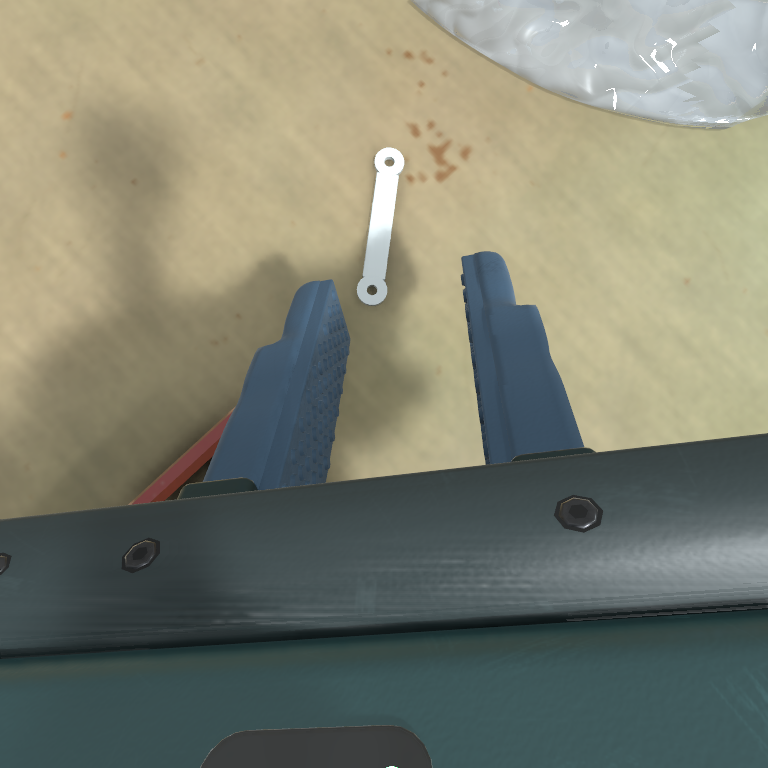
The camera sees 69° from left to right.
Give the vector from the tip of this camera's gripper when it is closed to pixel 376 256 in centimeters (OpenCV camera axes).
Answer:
(-0.8, -2.4, 5.3)

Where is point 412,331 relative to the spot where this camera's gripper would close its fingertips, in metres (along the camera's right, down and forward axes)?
(0.005, 0.004, 0.053)

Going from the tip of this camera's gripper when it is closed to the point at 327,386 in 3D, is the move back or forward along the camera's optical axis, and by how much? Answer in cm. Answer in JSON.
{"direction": "back", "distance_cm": 2.6}

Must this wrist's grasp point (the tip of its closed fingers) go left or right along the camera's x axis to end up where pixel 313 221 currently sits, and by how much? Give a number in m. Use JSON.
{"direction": "left", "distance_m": 0.031}

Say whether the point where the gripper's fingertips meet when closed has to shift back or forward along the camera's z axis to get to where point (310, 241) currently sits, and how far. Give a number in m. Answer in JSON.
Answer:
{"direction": "forward", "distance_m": 0.054}

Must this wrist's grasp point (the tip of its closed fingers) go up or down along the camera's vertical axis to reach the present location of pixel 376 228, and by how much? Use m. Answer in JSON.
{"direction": "up", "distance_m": 0.034}

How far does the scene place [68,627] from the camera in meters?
0.06

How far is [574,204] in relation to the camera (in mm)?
212

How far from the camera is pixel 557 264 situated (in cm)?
20.9

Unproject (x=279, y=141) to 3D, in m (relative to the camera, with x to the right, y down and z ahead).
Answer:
(-0.039, -0.090, 0.208)

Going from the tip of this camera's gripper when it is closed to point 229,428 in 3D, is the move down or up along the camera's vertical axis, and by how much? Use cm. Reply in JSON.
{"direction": "down", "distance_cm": 3.1}

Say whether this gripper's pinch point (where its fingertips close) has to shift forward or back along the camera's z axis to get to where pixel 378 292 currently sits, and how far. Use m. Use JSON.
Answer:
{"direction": "forward", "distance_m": 0.051}

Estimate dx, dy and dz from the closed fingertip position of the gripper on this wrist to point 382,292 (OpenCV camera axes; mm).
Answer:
(-6, -10, 51)

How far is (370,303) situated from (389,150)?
0.06m

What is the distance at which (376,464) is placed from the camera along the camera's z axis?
19.8 cm

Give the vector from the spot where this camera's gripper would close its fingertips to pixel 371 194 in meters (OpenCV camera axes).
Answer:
(-0.010, -0.048, 0.057)

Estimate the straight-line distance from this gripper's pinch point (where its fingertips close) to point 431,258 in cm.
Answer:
6.2

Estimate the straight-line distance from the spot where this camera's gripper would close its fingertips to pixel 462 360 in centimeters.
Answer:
5.9
